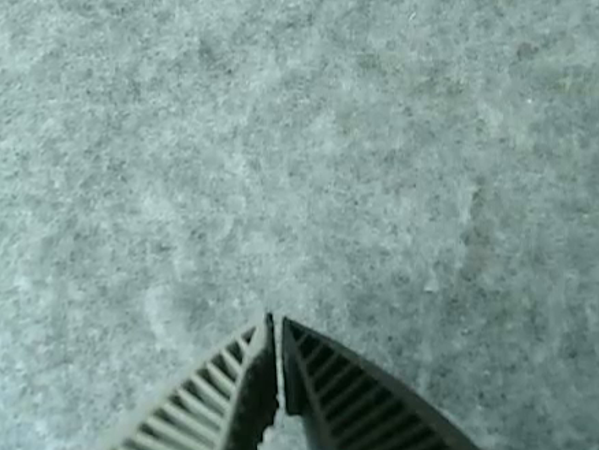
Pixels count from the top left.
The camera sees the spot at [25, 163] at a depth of 20.3 centimeters.
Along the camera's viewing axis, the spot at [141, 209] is 18.7 centimeters out.
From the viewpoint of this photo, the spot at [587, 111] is 16.2 centimeters away.
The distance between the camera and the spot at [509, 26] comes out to 17.7 centimeters.
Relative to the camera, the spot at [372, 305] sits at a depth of 16.0 centimeters.
